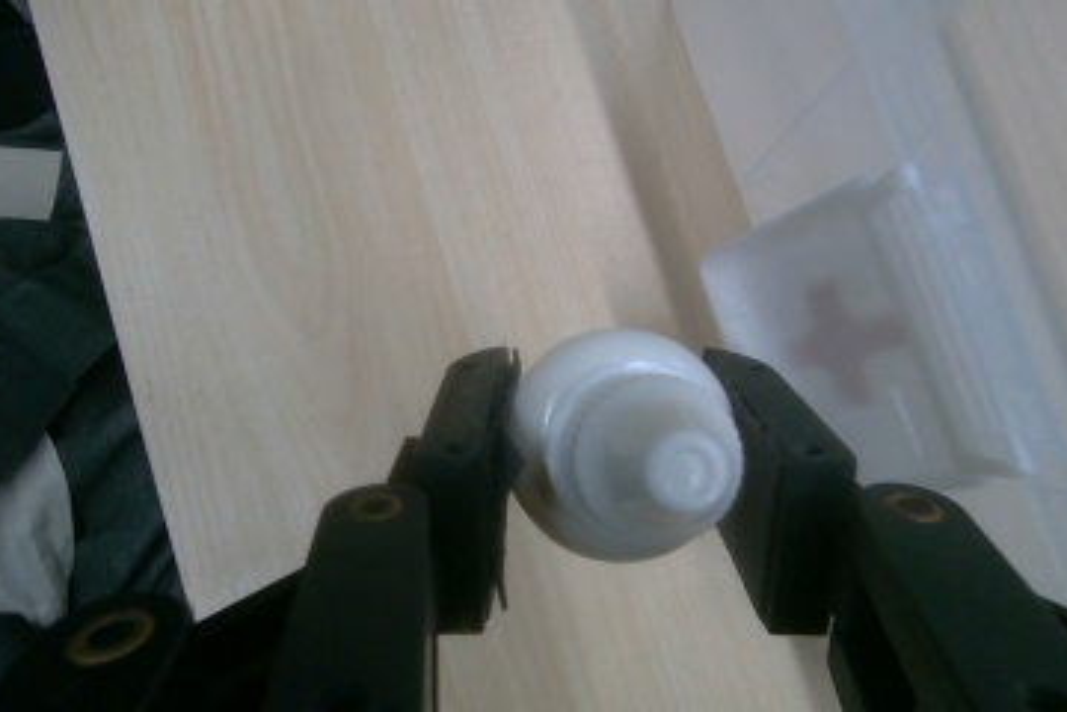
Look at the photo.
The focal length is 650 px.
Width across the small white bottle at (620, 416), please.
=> about 0.028 m
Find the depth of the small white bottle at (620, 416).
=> about 0.077 m
